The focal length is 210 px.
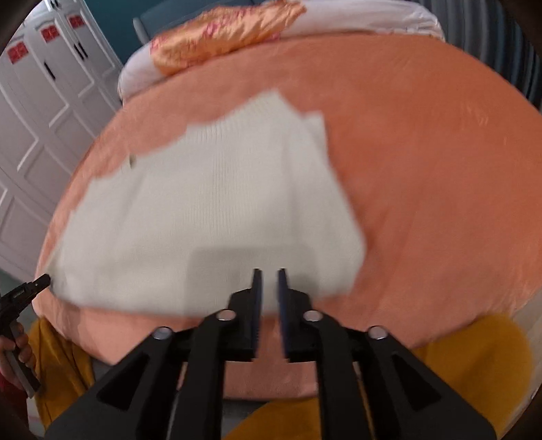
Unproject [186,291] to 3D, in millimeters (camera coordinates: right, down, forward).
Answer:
(-72, 61, 165)

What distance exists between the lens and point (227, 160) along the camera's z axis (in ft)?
0.744

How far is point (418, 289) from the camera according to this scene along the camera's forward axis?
0.133m

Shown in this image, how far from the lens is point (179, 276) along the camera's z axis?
0.173m

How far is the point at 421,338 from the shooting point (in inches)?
4.44

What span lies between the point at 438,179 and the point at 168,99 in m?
0.725

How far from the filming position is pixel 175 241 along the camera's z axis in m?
0.189

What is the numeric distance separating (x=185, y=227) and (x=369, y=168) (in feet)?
0.647

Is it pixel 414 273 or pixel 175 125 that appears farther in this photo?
pixel 175 125

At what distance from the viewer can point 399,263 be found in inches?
5.89

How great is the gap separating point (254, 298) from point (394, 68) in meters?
0.520

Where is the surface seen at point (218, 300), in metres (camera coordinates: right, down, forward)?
(-0.040, 0.063, 0.153)

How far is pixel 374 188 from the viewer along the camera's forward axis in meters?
0.190

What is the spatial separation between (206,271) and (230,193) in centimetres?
7.5

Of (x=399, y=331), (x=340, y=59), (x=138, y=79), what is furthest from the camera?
(x=138, y=79)

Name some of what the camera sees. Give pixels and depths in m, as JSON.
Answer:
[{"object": "garment", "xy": [207, 209], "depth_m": 0.196}]

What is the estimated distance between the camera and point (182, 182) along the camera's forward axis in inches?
8.95

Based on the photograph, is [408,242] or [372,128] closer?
[408,242]
